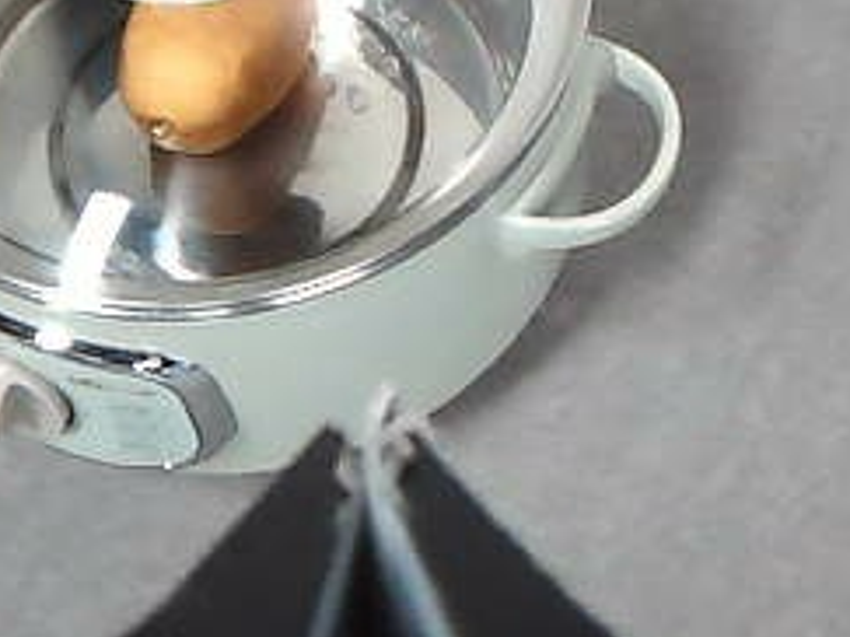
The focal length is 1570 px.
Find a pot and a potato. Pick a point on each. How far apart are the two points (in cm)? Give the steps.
Pot: pixel (131, 302), depth ≈ 42.5 cm
Potato: pixel (208, 71), depth ≈ 50.8 cm
Gap across the image ≈ 6.8 cm
Depth gap = 50.8 - 42.5 = 8.3 cm
Straight-line distance = √(gap across the image² + depth gap²) = √(6.8² + 8.3²) = 10.7 cm
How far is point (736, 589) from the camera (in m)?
0.52
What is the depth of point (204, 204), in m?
0.56
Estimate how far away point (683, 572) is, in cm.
51.9
